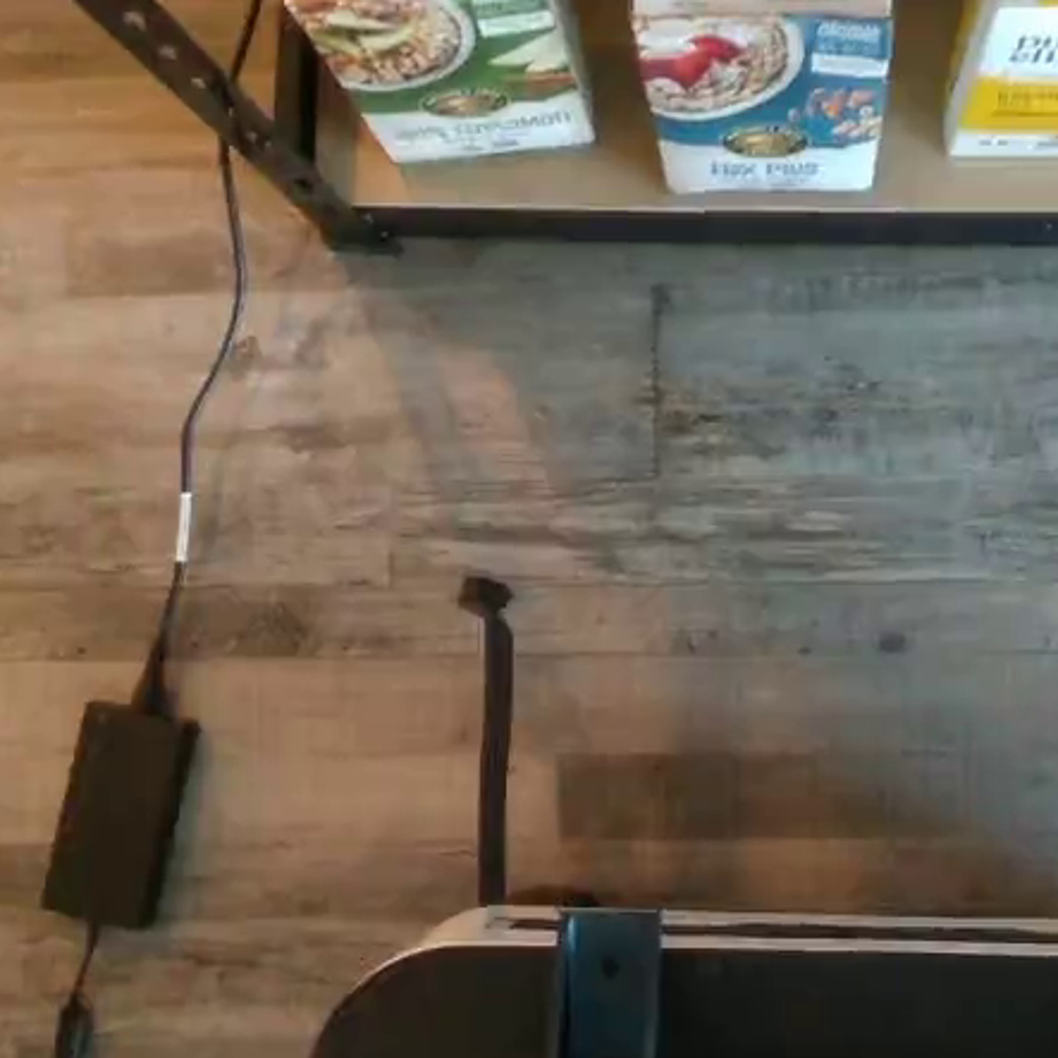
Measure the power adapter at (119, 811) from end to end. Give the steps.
True span: about 14.5 cm
Edge pixels: (93, 925), (144, 709)
Apparent span = sqrt((144 - 93)^2 + (925 - 709)^2) = 222 px
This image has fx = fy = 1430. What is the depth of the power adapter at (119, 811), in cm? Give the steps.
Depth = focal length * true span / apparent span = 1430 * 14.5 / 222 = 93.4 cm
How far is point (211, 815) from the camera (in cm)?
96.4
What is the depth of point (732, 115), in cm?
77.2
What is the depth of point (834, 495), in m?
0.946
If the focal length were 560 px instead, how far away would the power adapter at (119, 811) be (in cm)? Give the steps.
Depth = focal length * true span / apparent span = 560 * 14.5 / 222 = 36.6 cm
